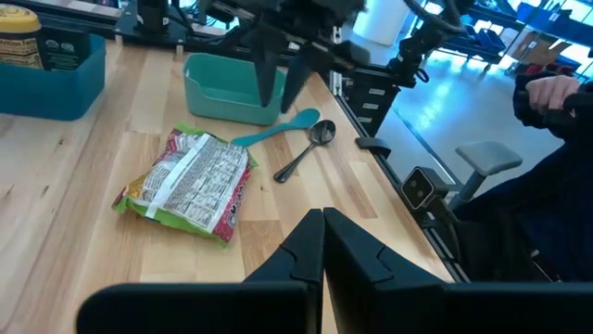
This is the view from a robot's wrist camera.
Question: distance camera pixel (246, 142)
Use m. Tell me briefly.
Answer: The z-distance from the camera to pixel (246, 142) is 0.427 m.

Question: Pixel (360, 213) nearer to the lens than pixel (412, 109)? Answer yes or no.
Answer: Yes

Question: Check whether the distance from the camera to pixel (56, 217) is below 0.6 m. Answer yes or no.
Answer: Yes

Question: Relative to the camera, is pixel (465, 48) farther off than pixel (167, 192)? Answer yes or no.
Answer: Yes

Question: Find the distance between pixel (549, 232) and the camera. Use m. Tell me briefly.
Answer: The range from the camera to pixel (549, 232) is 0.609 m.

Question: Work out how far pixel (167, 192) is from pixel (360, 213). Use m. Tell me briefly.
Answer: From pixel (167, 192) to pixel (360, 213) it is 0.228 m.

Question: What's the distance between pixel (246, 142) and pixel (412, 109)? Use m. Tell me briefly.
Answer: The distance of pixel (246, 142) from pixel (412, 109) is about 2.743 m.

